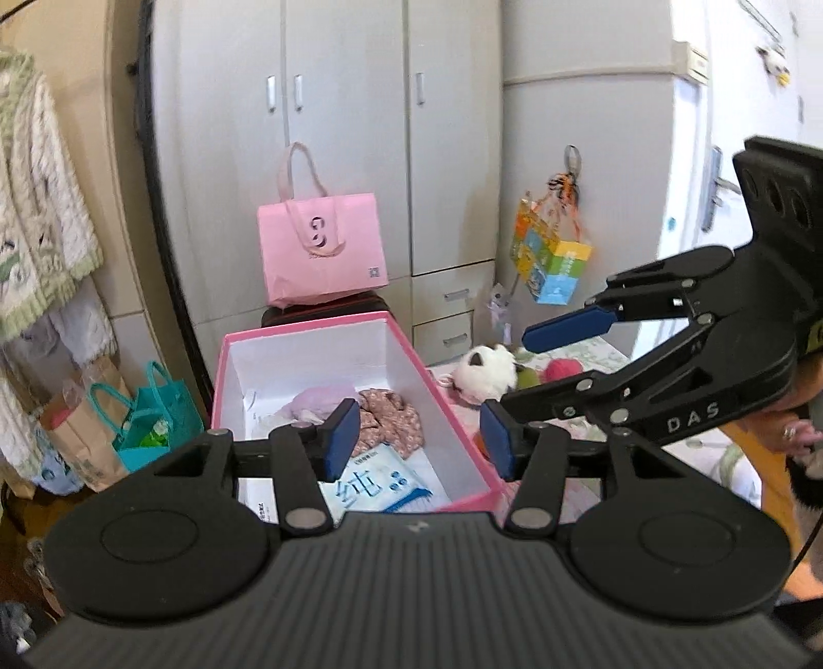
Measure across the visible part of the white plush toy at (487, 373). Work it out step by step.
Real size ≈ 8.1 cm
Opposite edges: (461, 397), (511, 353)
Apparent size = √((511 − 461)² + (397 − 353)²) = 67 px
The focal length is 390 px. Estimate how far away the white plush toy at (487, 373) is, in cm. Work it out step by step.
Depth = focal length × real size ÷ apparent size = 390 × 8.1 ÷ 67 = 47.1 cm
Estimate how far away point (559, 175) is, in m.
0.928
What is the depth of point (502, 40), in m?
1.042
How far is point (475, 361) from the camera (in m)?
0.454
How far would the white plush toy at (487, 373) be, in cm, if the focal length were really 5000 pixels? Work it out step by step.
Depth = focal length × real size ÷ apparent size = 5000 × 8.1 ÷ 67 = 604.5 cm
